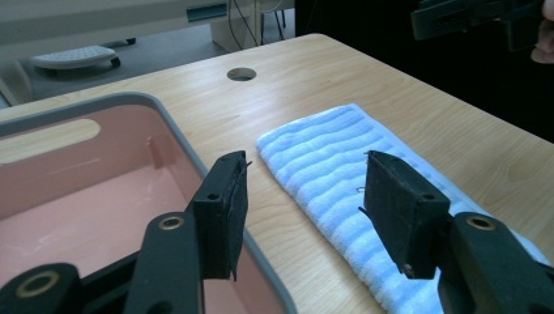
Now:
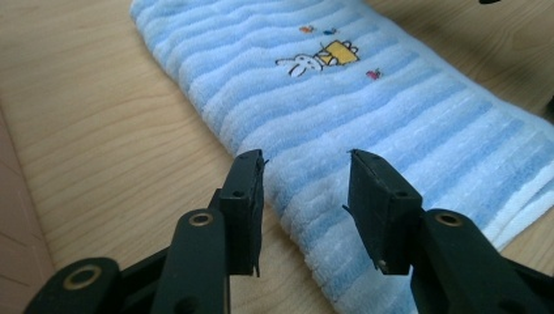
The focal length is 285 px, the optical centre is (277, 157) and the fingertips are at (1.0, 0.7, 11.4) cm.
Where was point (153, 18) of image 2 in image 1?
[275, 153]
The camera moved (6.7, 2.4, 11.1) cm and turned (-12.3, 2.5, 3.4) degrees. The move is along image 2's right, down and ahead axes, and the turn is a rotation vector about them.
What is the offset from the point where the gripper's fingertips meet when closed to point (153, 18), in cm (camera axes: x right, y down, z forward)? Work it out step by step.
Same point in image 1: (275, 153)
Lens distortion: small
Corrected for the turn = (275, 153) rotated by (12.3, -2.5, -3.4) degrees = (260, 91)
Disparity in x = 260 - 153 = 107 px
Pixels from centre = 260 - 277 = -17 px
Depth = (focal length · move right - pixels from centre · move ahead) / disparity = (285 · 6.7 - (-17) · 11.1) / 107 = (1909.5 - (-188.7)) / 107 = 2098.2 / 107 = 19.6 cm
Right of the camera = (x - centre x) · depth / focal length = (153 - 277) · 19.6 / 285 = -8.5 cm
Down from the camera = (y - centre y) · depth / focal length = (18 - 157) · 19.6 / 285 = -9.6 cm
Offset = (right, down, depth) - fingertips = (-8.5, -9.6, 19.6) - (1.0, 0.7, 11.4) = (-9.5, -10.3, 8.2) cm
Would the fingertips close on that exact spot? no
